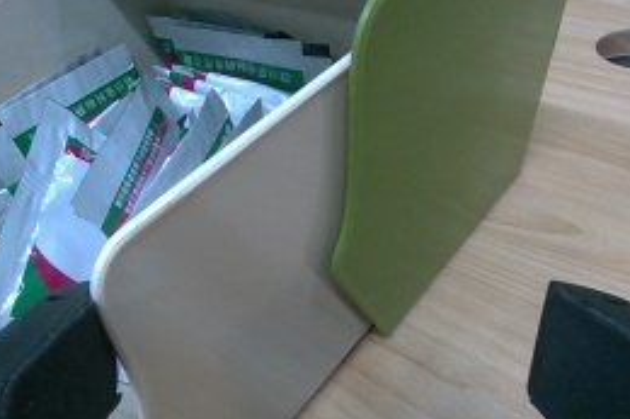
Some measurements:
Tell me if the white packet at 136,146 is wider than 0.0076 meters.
Yes
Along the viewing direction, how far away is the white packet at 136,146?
I'd estimate 6.8 inches.
